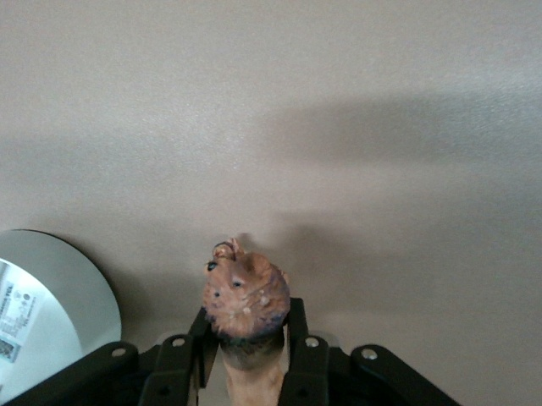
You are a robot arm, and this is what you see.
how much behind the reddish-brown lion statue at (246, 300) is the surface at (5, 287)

About 2.9 inches.

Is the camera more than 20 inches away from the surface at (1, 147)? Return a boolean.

False

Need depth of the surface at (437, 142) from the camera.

About 6.6 inches.

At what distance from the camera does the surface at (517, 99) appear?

About 6.3 inches.

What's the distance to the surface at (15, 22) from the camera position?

About 7.0 inches.

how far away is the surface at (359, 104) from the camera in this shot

About 6.6 inches.

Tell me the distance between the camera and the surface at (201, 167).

About 7.2 inches.

